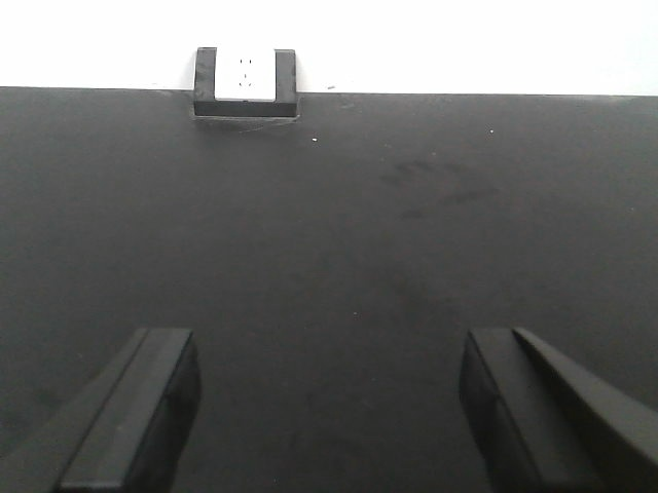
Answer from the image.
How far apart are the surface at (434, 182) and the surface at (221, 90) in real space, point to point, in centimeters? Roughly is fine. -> The distance of the surface at (434, 182) from the surface at (221, 90) is about 33 cm.
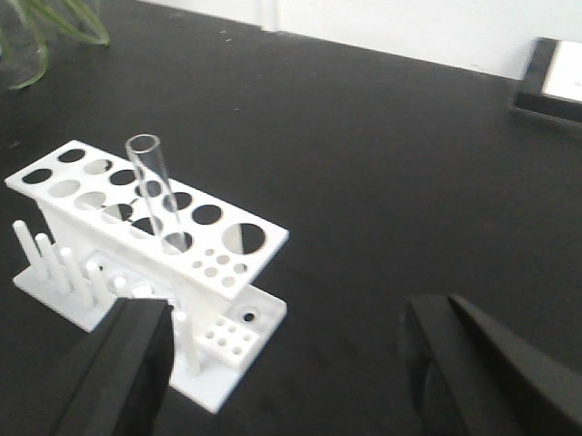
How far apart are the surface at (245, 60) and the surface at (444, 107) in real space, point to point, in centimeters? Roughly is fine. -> The distance of the surface at (245, 60) from the surface at (444, 107) is about 32 cm.
